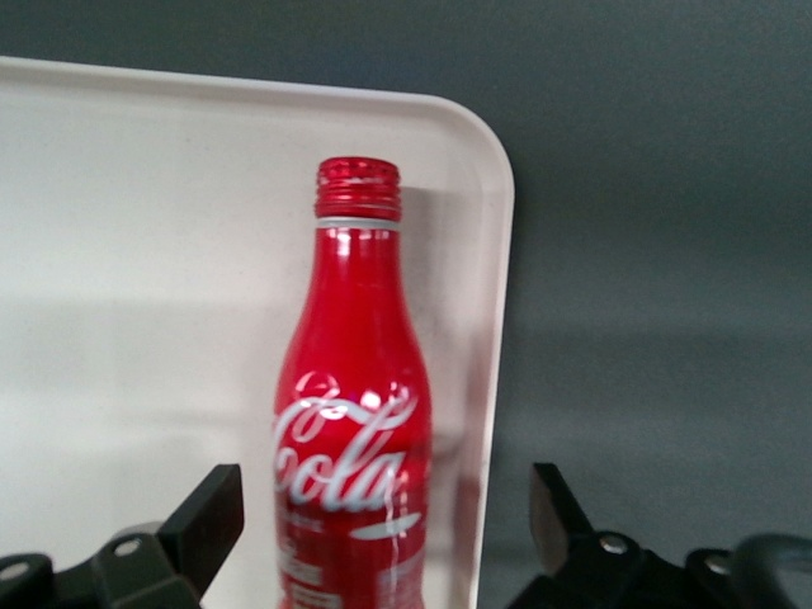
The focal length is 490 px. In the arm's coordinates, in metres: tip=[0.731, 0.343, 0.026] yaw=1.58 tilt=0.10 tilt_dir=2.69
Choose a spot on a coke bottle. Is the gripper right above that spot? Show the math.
Coke bottle: pixel (353, 419)
Where the gripper would land: (381, 473)
Offset right in the picture ≈ -0.007 m
Offset up in the picture ≈ 0.023 m
Picture right, in the arm's axes = (cos(yaw), sin(yaw)) = (cos(1.58), sin(1.58)) = (-0.009, 1.000)
Picture up, in the arm's axes = (-sin(yaw), cos(yaw)) = (-1.000, -0.009)
Move = offset right * picture right + offset up * picture up = -0.007 * (-0.009, 1.000) + 0.023 * (-1.000, -0.009) = (-0.023, -0.007) m
New position = tip + move = (0.731, 0.343) + (-0.023, -0.007) = (0.708, 0.336) m
Length of the move = sqrt((-0.023)^2 + (-0.007)^2) = 0.024 m
Lined up (within 0.02 m)? 0.024 >= 0.02, so no
